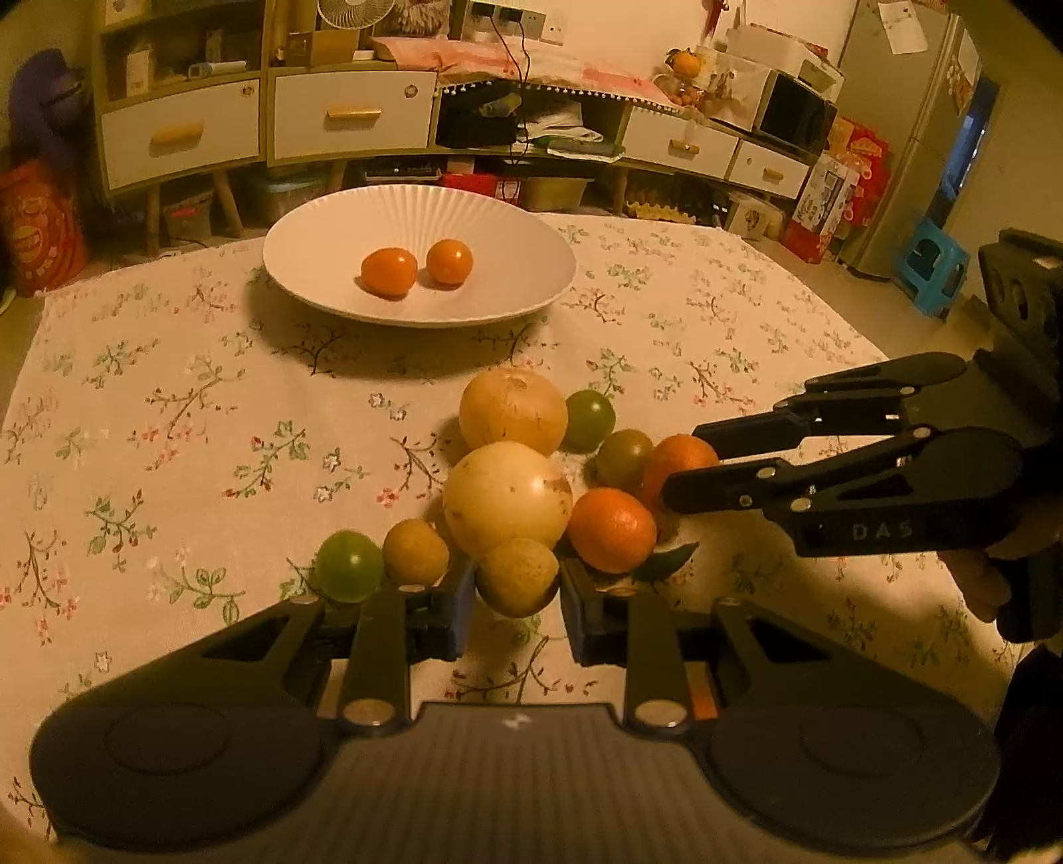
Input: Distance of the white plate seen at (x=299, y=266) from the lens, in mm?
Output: 279
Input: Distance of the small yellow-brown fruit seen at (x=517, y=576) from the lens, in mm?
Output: 151
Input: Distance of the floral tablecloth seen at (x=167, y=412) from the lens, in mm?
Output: 214
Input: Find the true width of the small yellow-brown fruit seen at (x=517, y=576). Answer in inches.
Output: 1.1
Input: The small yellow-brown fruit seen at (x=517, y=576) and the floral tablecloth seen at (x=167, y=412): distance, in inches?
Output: 8.1
